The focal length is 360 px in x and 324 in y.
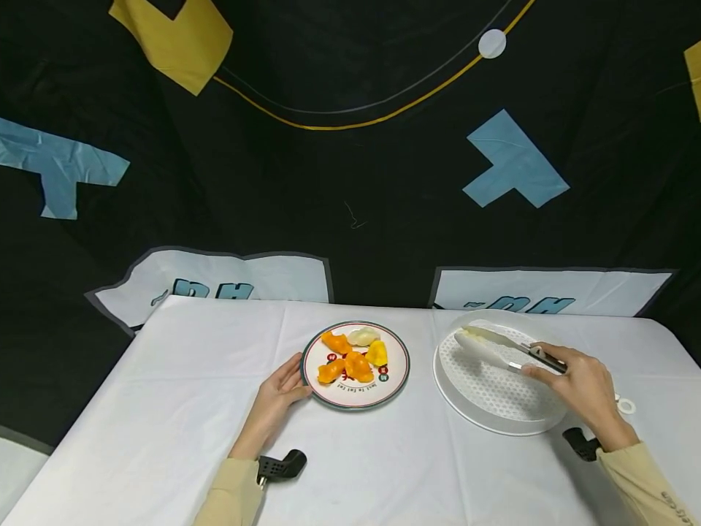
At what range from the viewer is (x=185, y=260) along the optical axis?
2.147 ft

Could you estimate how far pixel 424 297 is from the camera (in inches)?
26.28

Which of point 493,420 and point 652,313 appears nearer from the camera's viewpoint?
point 493,420

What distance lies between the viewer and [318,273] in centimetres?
65.7

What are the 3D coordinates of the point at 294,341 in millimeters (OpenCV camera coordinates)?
(-97, 155, 640)

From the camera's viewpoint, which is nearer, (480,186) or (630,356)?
(480,186)

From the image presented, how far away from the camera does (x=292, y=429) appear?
0.514 metres

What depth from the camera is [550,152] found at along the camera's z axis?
0.430 metres

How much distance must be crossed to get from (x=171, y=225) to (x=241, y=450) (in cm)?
37.7

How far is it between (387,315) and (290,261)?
0.220 m

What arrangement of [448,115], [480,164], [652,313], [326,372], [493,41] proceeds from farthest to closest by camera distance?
[652,313]
[326,372]
[480,164]
[448,115]
[493,41]

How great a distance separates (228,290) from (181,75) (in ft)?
1.371

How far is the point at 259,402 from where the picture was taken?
1.645 feet

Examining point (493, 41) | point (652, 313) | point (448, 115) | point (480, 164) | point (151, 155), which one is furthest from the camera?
point (652, 313)

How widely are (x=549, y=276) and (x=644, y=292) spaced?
19.2cm

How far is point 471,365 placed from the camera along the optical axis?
0.592m

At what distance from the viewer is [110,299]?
605 mm

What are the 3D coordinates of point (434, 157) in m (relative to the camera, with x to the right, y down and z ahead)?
(0.107, -0.150, 0.444)

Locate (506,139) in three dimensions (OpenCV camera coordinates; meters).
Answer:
(0.191, -0.169, 0.418)

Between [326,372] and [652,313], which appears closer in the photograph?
[326,372]

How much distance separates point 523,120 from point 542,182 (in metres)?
0.107

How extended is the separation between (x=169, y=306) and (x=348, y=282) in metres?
0.343

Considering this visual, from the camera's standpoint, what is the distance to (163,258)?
2.139ft
